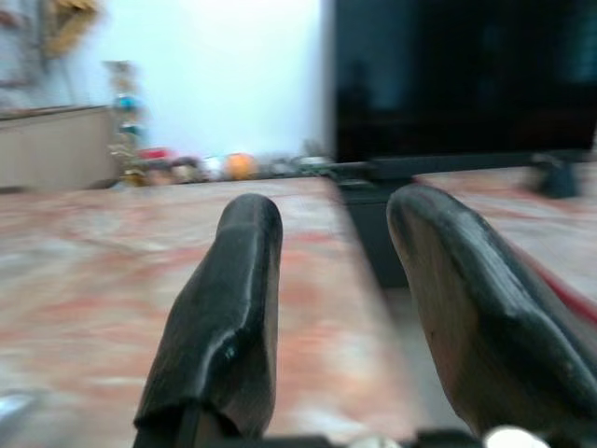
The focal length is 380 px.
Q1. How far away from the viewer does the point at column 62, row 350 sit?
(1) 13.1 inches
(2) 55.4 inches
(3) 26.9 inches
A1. (1)

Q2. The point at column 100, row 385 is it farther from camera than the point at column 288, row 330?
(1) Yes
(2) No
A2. (2)

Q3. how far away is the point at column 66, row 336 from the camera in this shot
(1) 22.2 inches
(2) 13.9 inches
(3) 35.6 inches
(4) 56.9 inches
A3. (2)

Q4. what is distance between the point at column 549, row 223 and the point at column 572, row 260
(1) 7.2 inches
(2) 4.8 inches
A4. (2)

